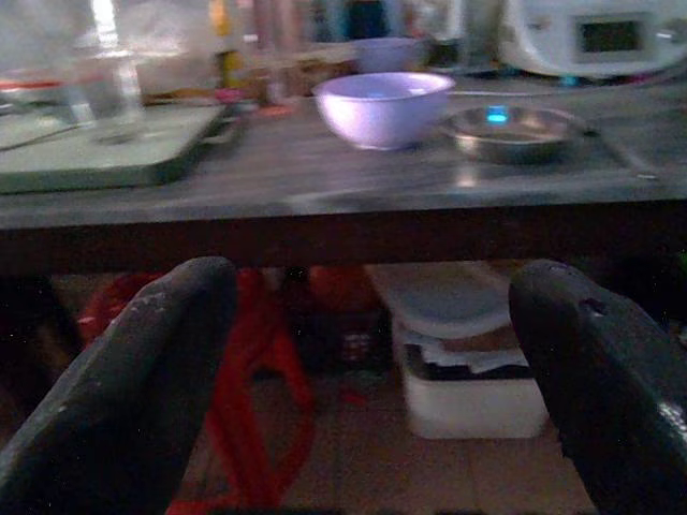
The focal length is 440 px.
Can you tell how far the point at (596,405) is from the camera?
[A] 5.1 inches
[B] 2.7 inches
B
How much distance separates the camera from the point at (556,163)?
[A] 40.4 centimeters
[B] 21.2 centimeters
A
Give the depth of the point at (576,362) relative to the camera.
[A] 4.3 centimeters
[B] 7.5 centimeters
B
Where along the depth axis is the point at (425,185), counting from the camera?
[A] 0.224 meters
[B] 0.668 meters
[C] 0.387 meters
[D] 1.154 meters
C
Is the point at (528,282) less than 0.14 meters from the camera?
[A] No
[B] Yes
B
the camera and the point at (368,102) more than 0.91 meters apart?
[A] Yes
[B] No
B
